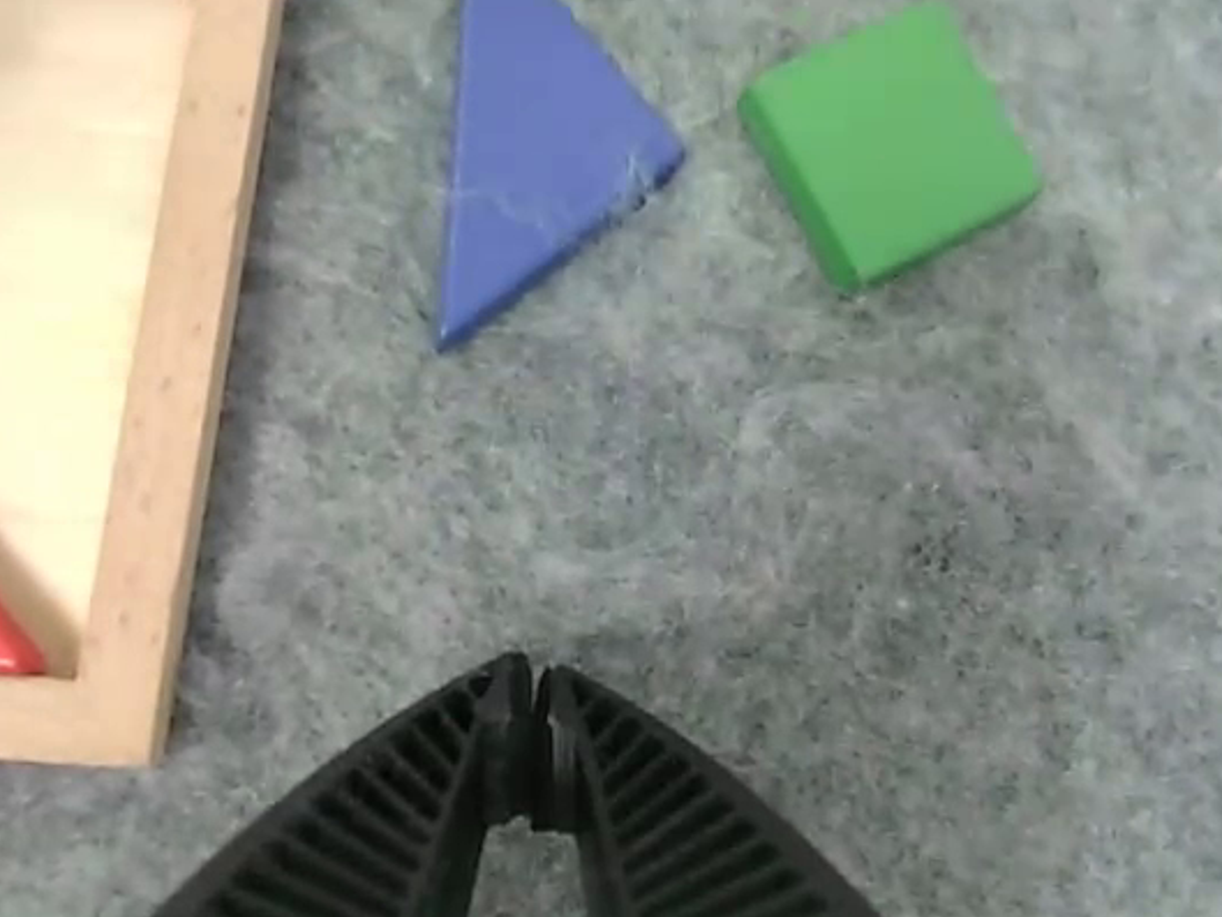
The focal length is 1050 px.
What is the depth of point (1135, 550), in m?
0.171
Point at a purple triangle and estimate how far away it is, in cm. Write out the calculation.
Pixel: (532, 132)
Edges: (450, 157), (671, 173)
Size in the image = √((671 − 450)² + (173 − 157)²) = 222 px
Actual size ≈ 3.4 cm
Depth = focal length × actual size / size in the image = 1050 × 3.4 / 222 = 16.1 cm
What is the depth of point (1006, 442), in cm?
16.9
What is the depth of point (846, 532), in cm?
16.2
